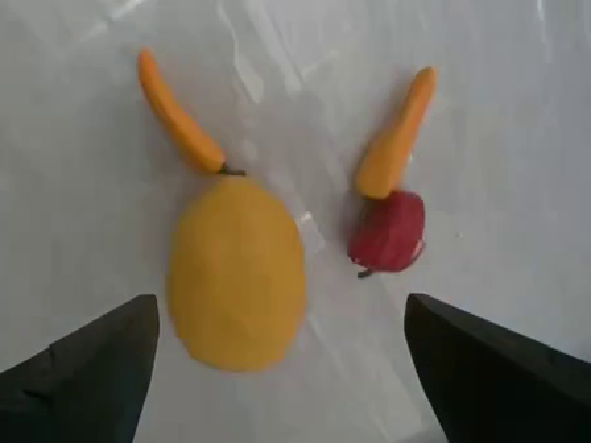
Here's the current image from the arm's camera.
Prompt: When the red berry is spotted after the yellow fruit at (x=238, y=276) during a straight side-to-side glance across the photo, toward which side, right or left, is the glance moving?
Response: Right

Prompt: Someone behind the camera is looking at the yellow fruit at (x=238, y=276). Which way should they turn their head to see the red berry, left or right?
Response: Right

